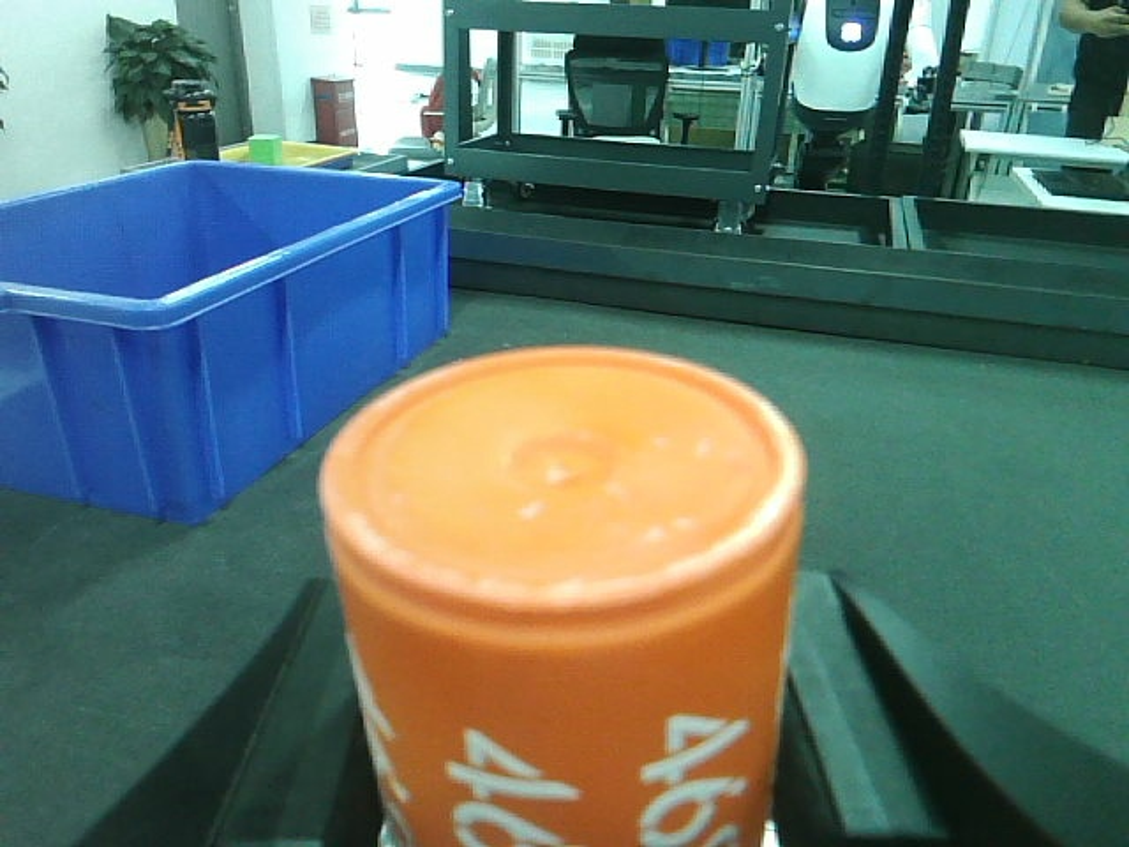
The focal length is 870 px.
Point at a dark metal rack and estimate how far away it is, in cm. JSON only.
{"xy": [618, 168], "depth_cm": 181.5}
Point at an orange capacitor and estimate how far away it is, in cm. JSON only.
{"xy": [561, 479], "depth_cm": 7.9}
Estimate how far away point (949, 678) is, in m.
0.083
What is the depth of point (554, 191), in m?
1.923
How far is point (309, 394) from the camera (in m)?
0.763
